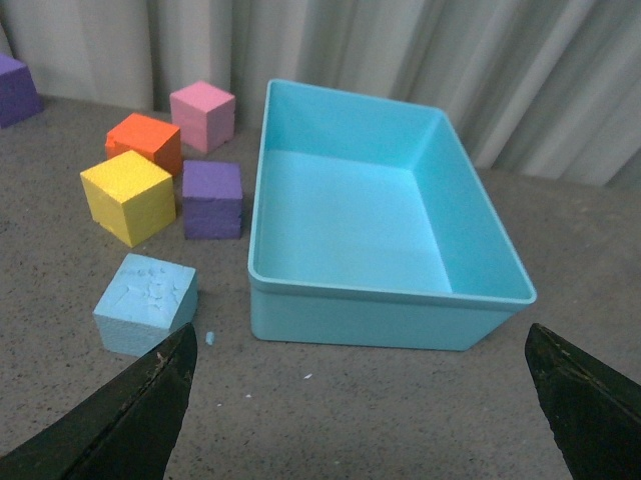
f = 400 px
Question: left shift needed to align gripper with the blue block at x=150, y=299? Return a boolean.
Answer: True

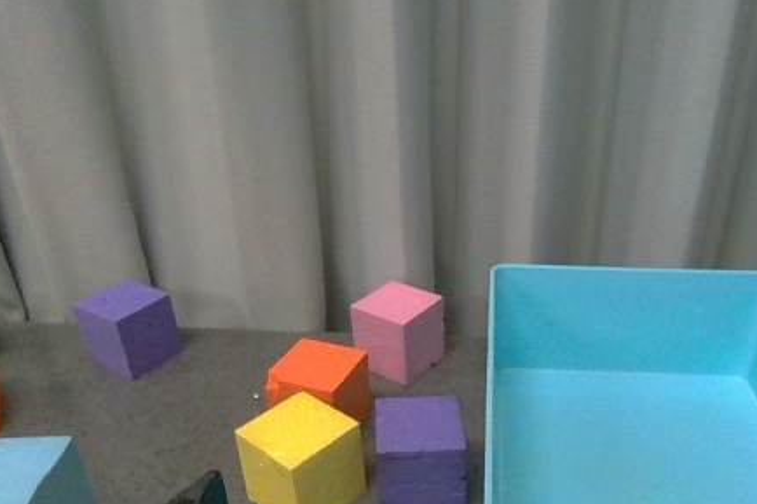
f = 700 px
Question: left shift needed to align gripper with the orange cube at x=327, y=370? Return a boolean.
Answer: True

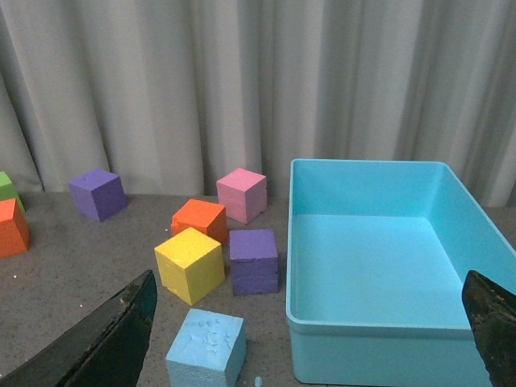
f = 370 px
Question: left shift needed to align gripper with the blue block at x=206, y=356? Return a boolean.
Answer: True

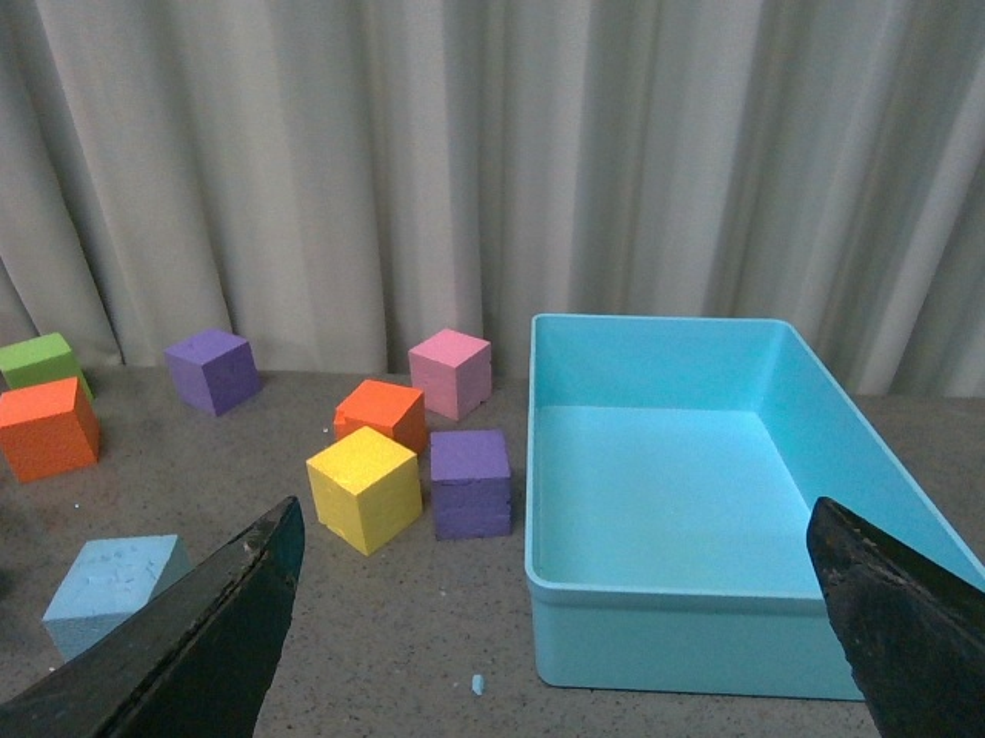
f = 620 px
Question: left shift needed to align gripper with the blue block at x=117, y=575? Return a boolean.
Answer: True

